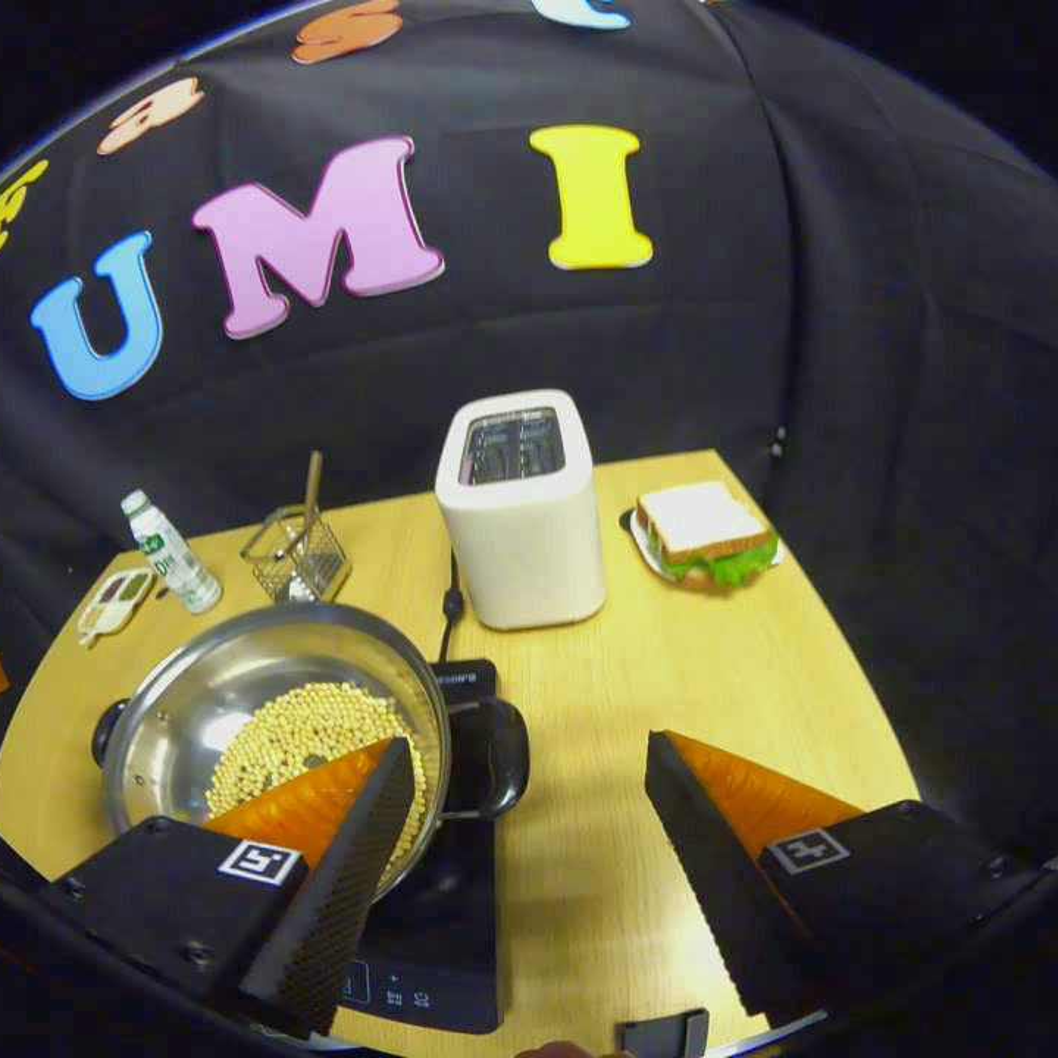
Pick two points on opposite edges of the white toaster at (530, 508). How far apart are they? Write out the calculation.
Actual span ≈ 11.6 cm
Edge pixels: (444, 519), (597, 501)
Span in the image = √((597 - 444)² + (519 - 501)²) = 154 px
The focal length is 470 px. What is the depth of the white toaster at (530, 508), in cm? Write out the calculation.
Distance = focal length · actual span / span in the image = 470 · 11.6 / 154 = 35.4 cm
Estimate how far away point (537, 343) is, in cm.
70.4
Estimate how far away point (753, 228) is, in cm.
56.9
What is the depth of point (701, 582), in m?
0.408
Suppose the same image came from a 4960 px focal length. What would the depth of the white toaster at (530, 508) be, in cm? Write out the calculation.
Distance = focal length · actual span / span in the image = 4960 · 11.6 / 154 = 373.6 cm
